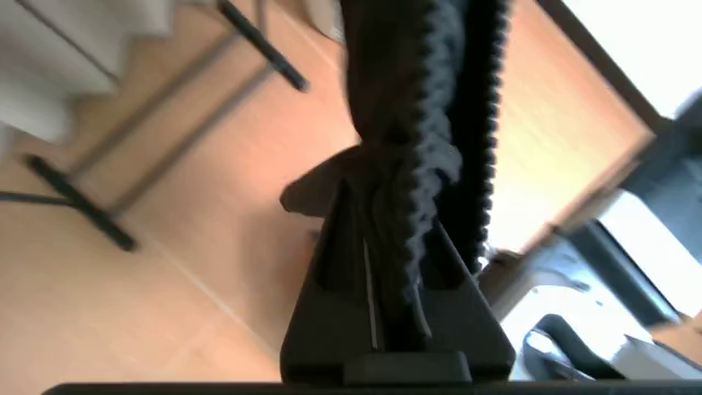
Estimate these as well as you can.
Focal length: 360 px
Q1. What's the camera depth reading for pixel [131, 146]? Tell me briefly.
A1. In this image, the depth of pixel [131, 146] is roughly 110.8 cm.

Q2. What's the camera depth reading for pixel [180, 284]? Tell me briefly.
A2. In this image, the depth of pixel [180, 284] is roughly 109.5 cm.

Q3. What's the camera depth reading for pixel [249, 165]? Tell me briefly.
A3. In this image, the depth of pixel [249, 165] is roughly 117.0 cm.

Q4. What's the camera depth reading for pixel [660, 269]? Tell me briefly.
A4. In this image, the depth of pixel [660, 269] is roughly 36.9 cm.

Q5. What's the camera depth reading for pixel [259, 317]? Tell me briefly.
A5. In this image, the depth of pixel [259, 317] is roughly 112.1 cm.

Q6. What's the camera depth reading for pixel [664, 35]? Tell me briefly.
A6. In this image, the depth of pixel [664, 35] is roughly 124.7 cm.

